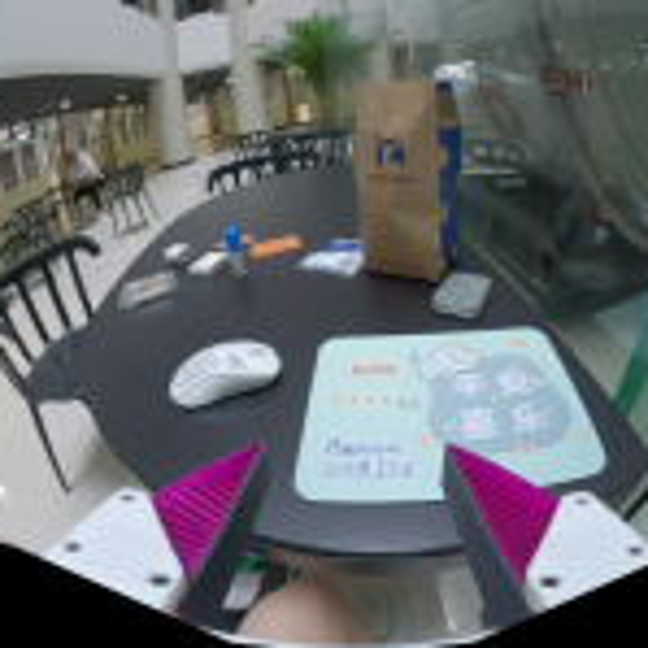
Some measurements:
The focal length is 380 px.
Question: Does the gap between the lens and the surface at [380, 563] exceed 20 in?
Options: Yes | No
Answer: No

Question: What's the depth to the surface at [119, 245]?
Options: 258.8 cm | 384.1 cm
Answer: 384.1 cm

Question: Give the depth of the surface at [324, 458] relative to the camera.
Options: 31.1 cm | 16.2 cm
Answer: 31.1 cm

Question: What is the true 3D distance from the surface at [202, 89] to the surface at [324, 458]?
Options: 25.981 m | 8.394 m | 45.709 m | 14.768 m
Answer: 8.394 m

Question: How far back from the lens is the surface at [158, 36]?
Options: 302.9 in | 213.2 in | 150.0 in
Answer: 213.2 in

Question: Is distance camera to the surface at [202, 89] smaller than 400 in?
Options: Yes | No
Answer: Yes

